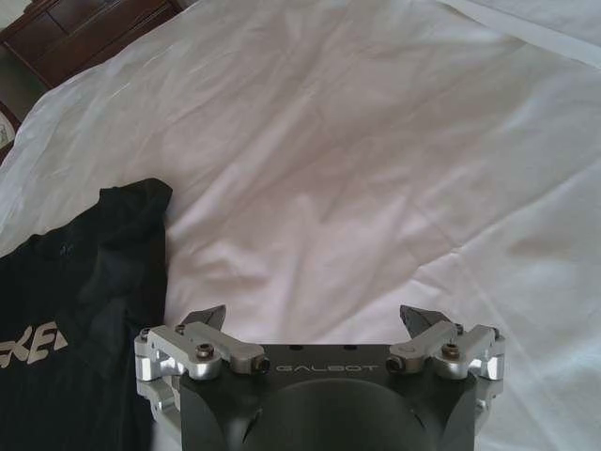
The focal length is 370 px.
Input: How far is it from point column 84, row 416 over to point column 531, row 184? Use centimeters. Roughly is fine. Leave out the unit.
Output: 43
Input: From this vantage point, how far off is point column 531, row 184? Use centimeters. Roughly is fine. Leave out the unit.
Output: 26
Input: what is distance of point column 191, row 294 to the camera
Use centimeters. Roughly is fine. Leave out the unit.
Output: 36
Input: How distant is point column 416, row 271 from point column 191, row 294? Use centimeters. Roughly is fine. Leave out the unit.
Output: 22
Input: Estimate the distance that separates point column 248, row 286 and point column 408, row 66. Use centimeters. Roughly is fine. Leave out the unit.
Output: 32
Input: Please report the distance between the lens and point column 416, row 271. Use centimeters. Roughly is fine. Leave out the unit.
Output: 27
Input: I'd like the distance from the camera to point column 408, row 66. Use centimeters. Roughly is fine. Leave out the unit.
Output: 44
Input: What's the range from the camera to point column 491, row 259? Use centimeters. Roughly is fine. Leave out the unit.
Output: 25
